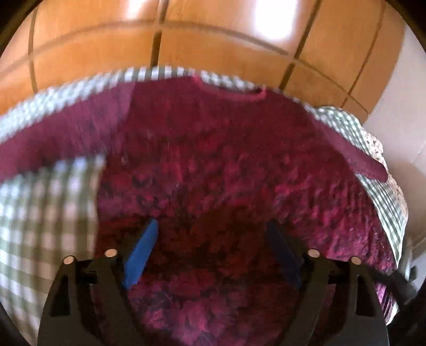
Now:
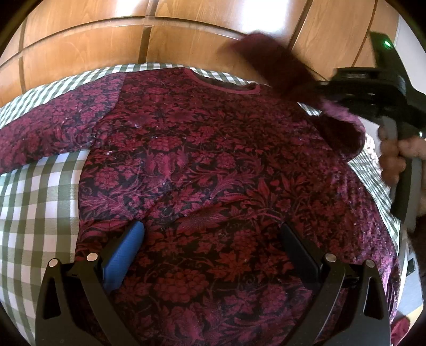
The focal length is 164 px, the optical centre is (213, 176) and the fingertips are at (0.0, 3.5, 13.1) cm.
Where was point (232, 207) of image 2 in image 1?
[238, 211]
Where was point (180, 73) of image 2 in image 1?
[189, 82]
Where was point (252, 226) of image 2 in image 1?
[256, 229]
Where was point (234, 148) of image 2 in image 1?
[240, 155]
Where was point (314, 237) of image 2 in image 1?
[309, 241]
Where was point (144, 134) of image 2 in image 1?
[157, 142]
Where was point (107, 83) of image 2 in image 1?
[119, 94]
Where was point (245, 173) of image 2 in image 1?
[250, 178]
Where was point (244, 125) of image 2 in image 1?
[250, 132]
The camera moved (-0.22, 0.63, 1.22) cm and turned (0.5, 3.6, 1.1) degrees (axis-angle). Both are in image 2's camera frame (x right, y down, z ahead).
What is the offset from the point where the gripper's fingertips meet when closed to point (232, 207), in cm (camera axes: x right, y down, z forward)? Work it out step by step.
In image 1: (238, 211)
Lens distortion: small
Corrected for the turn = (238, 211) rotated by (-0.5, -3.6, -1.1) degrees = (228, 212)
Shift in y = 212 - 207 = 5 px, too small to triangulate
Depth by eye ≈ 11.9 cm
Right of the camera = (x - centre x) * depth / focal length = (232 - 213) * 11.9 / 164 = 1.4 cm
Down from the camera = (y - centre y) * depth / focal length = (207 - 176) * 11.9 / 164 = 2.2 cm
From the fingertips = (right, down, depth) - fingertips = (1.4, 2.2, 11.9) - (0.0, 3.5, 13.1) = (1.4, -1.3, -1.2) cm
Between the fingers? maybe
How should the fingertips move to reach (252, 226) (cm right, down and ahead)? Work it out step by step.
In image 1: (256, 229)
Lens distortion: small
Corrected for the turn = (256, 229) rotated by (-0.5, -3.6, -1.1) degrees = (246, 229)
Shift in x = 246 - 252 = -6 px, too small to triangulate
Depth by eye ≈ 11.3 cm
Right of the camera ≈ 2.8 cm
Down from the camera ≈ 3.6 cm
From the fingertips = (right, down, depth) - fingertips = (2.8, 3.6, 11.3) - (0.0, 3.5, 13.1) = (2.8, 0.1, -1.8) cm
Between the fingers? maybe
